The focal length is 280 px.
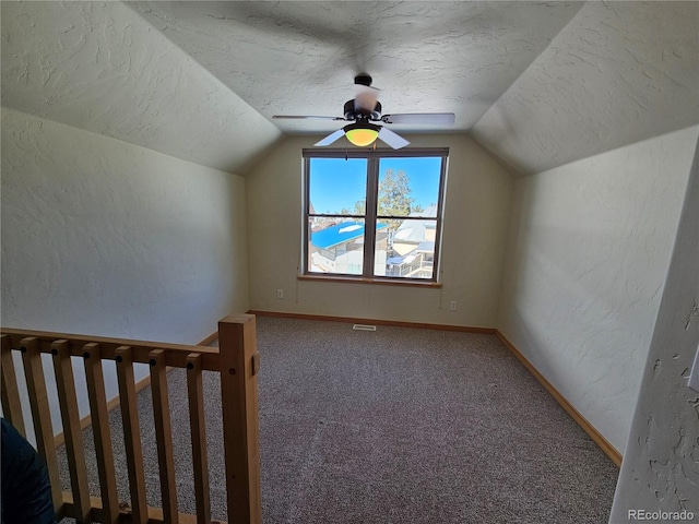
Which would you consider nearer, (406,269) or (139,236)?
(139,236)

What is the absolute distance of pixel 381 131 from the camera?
2156 mm

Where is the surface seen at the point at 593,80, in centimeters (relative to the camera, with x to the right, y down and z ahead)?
(134, -100, 156)

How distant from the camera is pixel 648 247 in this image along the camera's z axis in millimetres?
1612

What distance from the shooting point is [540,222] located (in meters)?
2.80

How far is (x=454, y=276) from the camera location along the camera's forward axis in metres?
3.62

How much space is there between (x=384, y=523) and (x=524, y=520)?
2.25 ft

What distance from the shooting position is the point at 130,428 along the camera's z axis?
107 cm

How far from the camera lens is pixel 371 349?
316 cm

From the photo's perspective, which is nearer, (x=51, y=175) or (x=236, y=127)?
(x=51, y=175)

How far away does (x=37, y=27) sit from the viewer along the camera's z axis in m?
1.23

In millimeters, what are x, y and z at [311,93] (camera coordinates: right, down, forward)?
(-302, -1353, 2273)

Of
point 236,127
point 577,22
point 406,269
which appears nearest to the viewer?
point 577,22

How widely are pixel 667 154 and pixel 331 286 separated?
321 cm

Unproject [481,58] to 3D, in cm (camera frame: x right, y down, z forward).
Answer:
(81, -125, 174)

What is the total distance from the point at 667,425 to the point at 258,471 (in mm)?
1174

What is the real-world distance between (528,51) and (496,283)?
257 centimetres

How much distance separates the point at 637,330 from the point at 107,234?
346 cm

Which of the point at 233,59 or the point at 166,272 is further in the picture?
the point at 166,272

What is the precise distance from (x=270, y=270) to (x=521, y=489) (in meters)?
3.39

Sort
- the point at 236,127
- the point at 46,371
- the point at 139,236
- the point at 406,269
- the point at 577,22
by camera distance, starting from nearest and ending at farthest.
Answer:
1. the point at 577,22
2. the point at 46,371
3. the point at 139,236
4. the point at 236,127
5. the point at 406,269

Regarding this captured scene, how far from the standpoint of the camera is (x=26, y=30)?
1218mm

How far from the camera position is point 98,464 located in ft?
3.59
